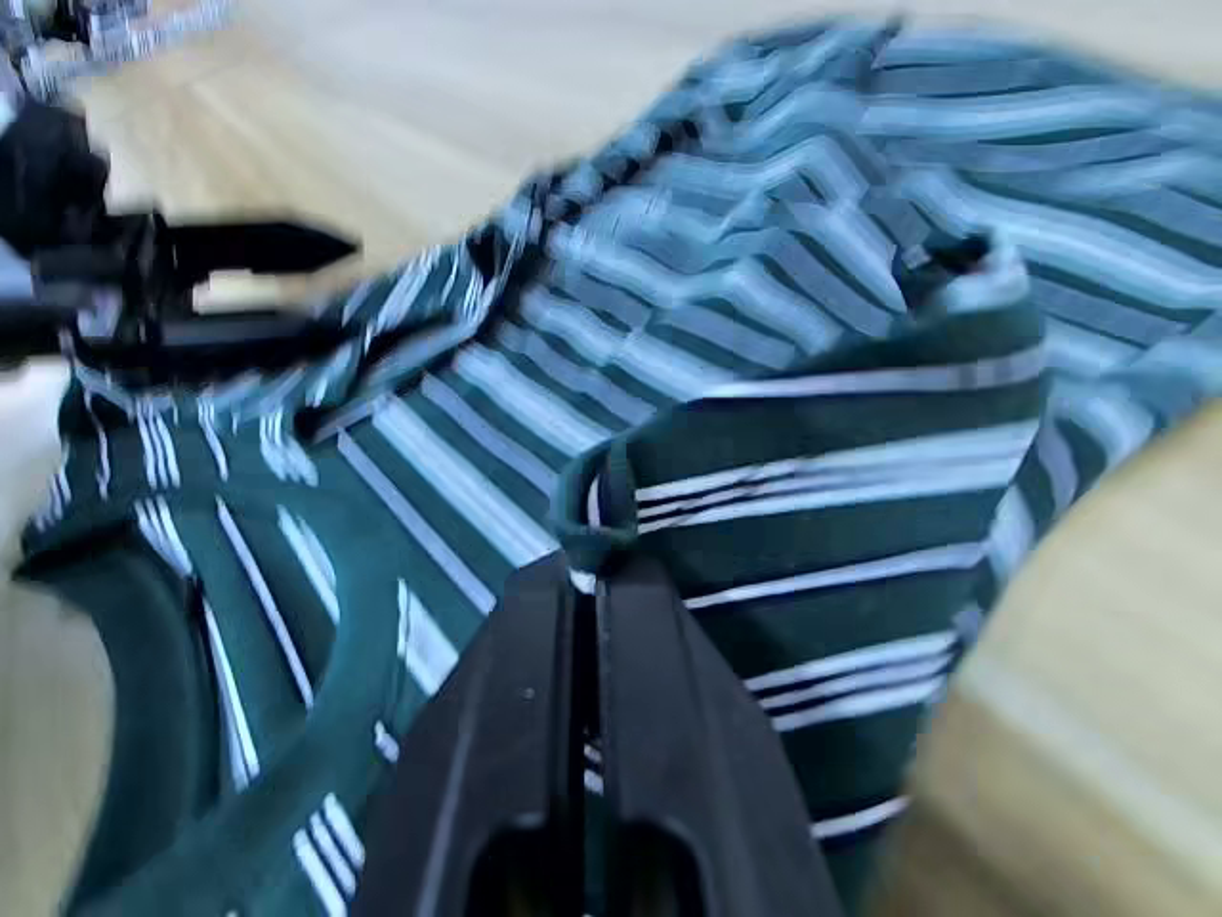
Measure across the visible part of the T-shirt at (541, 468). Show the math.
True size ≈ 37.7 cm
Edge pixels: (56, 477), (1125, 458)
Size in pixels = √((1125 − 56)² + (477 − 458)²) = 1069 px
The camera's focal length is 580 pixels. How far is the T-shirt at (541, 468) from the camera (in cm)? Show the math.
Distance from the camera = focal length × true size ÷ size in pixels = 580 × 37.7 ÷ 1069 = 20.5 cm
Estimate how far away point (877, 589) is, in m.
0.12
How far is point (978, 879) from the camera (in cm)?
10.7
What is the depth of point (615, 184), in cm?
26.6
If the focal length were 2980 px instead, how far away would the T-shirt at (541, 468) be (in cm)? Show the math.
Distance from the camera = focal length × true size ÷ size in pixels = 2980 × 37.7 ÷ 1069 = 105.1 cm
